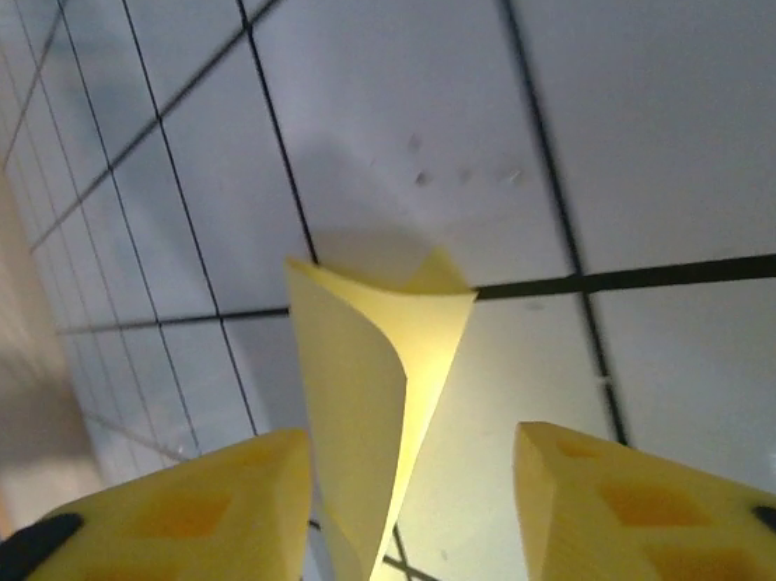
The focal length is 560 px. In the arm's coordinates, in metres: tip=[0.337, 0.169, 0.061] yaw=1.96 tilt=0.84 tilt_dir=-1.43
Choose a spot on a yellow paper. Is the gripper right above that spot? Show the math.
Yellow paper: pixel (377, 346)
Spot straight below the gripper: (570, 358)
Gap right in the picture ≈ -0.056 m
Gap up in the picture ≈ -0.014 m (measured in the arm's xy plane; from this camera angle, the point appears above the landing spot)
Picture right, in the arm's axes = (cos(yaw), sin(yaw)) = (cos(1.96), sin(1.96)) = (-0.379, 0.925)
Picture up, in the arm's axes = (-sin(yaw), cos(yaw)) = (-0.925, -0.379)
Move = gap right * picture right + gap up * picture up = -0.056 * (-0.379, 0.925) + (-0.014) * (-0.925, -0.379) = (0.034, -0.046) m
Goal = tip + move = (0.337, 0.169) + (0.034, -0.046) = (0.371, 0.123) m
Distance to move = sqrt(0.034^2 + (-0.046)^2) = 0.057 m
Lined up (within 0.02 m)? 0.057 >= 0.02, so no
